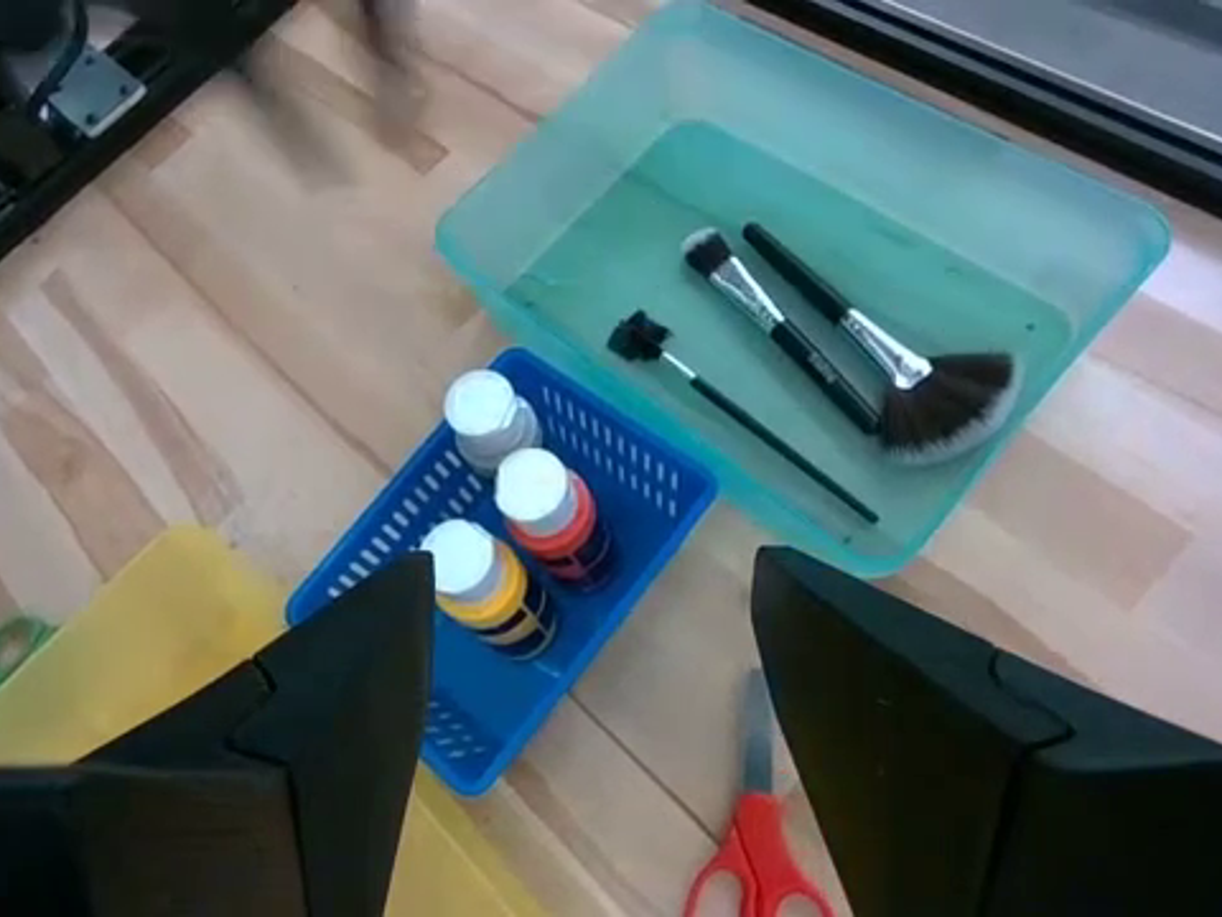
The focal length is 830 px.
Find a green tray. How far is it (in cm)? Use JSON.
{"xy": [1047, 217], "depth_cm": 34.8}
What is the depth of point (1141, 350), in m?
0.360
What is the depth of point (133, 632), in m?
0.376
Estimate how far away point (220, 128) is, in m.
0.555
